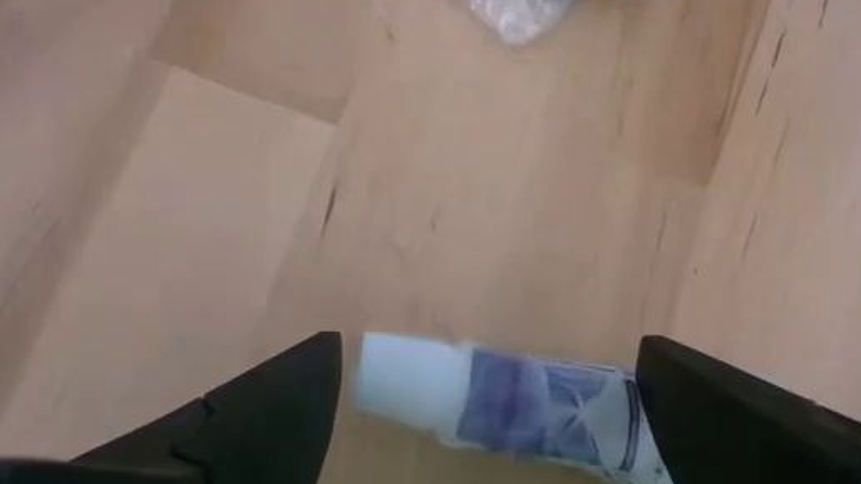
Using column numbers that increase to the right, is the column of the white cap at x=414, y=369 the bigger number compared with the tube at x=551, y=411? No.
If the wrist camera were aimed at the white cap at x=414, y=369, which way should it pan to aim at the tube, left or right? Right.
